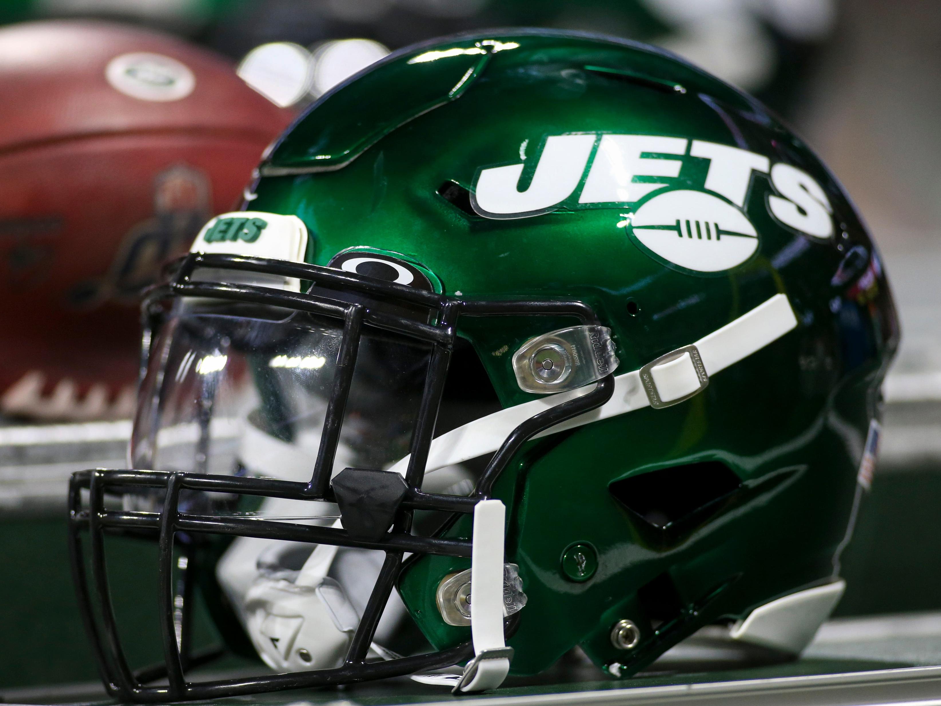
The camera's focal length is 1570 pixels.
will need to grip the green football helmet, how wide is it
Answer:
25.0 cm
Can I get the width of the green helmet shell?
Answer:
About 22.6 cm.
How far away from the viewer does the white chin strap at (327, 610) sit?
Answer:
59.6 cm.
